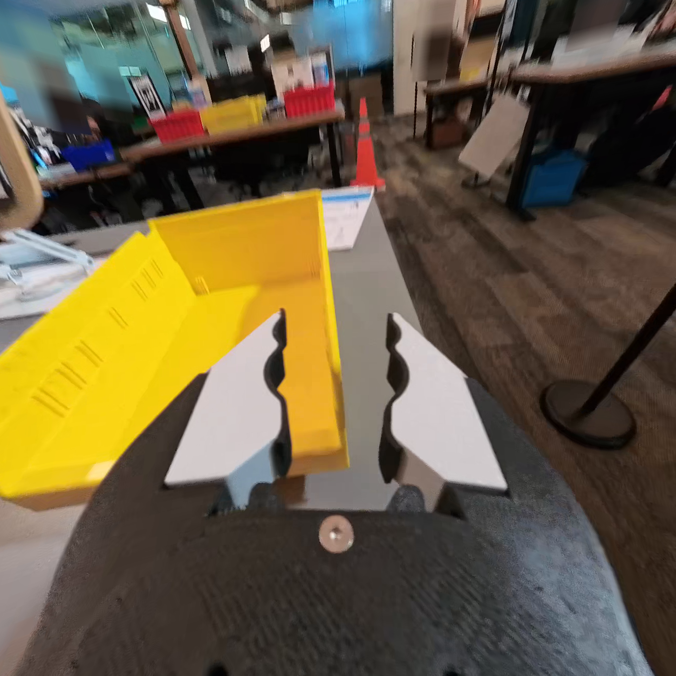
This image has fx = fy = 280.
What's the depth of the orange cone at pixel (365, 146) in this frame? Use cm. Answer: It's 279.3cm away.
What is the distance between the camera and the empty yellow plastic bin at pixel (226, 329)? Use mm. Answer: Depth: 331mm.
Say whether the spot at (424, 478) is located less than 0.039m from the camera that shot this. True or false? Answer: false
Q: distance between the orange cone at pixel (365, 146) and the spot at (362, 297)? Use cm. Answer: Close to 306.9cm.
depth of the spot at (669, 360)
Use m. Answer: The depth is 1.026m.
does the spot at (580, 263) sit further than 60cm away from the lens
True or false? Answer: true
